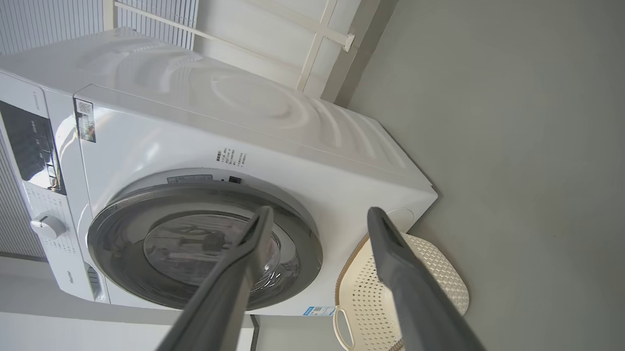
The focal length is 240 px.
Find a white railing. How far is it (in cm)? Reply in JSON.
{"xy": [318, 26], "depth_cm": 98.1}
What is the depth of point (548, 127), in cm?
36.4
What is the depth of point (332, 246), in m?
0.58
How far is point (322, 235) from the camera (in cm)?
54.6
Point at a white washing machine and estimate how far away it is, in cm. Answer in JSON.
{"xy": [159, 142], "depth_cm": 36.7}
